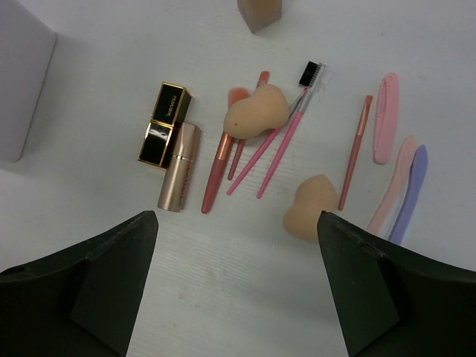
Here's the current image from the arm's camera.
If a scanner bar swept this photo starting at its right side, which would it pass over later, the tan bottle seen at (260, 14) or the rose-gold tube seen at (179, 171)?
The rose-gold tube
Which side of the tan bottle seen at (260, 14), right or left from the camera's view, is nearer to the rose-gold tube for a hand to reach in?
Left
